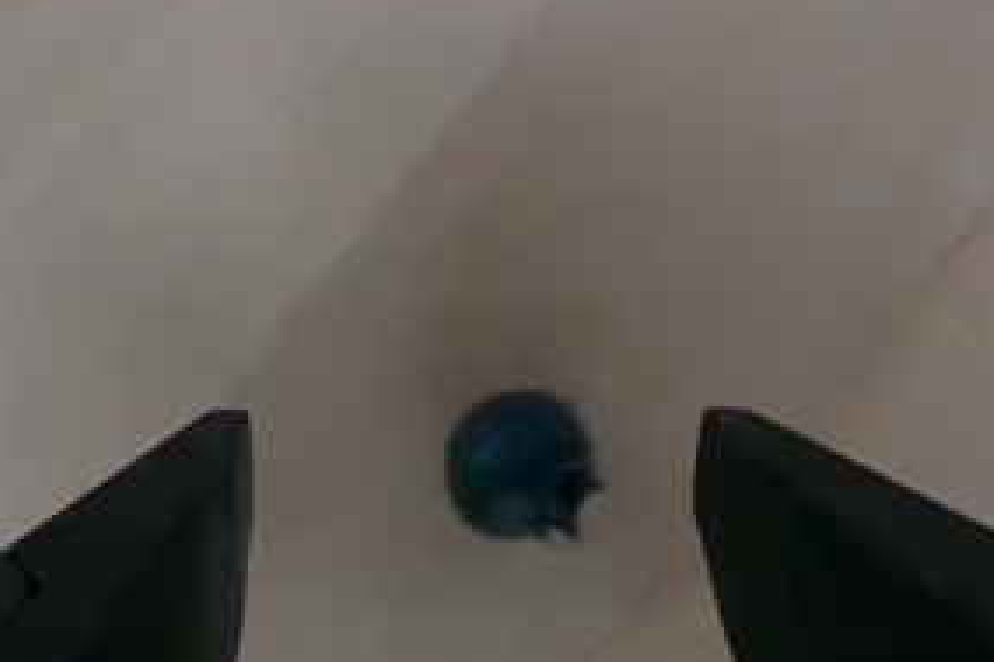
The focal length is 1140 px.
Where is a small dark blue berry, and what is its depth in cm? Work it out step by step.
Location: (523, 457)
Opposite edges: (525, 390), (525, 537)
Span in pixels = 537 - 390 = 147 px
Physical span ≈ 1.5 cm
Depth = focal length * physical span / span in pixels = 1140 * 1.5 / 147 = 11.6 cm
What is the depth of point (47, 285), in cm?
11.7
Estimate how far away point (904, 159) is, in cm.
11.2
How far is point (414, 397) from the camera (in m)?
0.12
